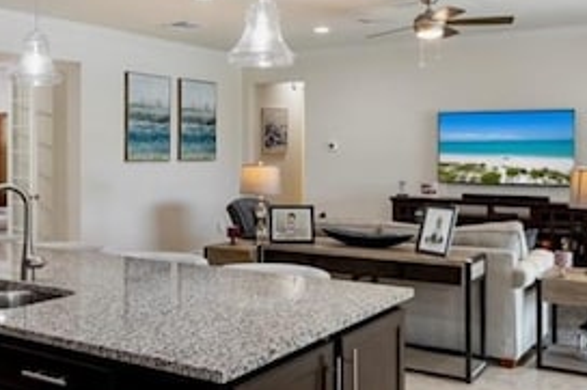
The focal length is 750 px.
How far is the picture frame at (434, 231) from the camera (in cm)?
443.8
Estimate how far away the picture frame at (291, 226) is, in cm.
485.5
